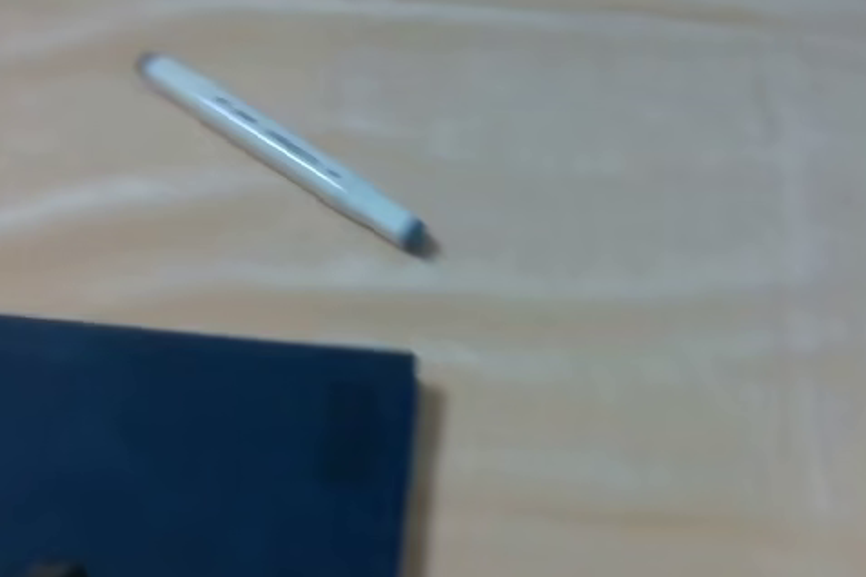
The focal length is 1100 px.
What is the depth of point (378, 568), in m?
0.393
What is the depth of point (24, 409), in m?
0.410
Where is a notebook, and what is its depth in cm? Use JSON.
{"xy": [222, 479], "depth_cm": 40.3}
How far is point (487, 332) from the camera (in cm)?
45.7
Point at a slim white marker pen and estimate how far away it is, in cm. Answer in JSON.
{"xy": [233, 118], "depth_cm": 48.3}
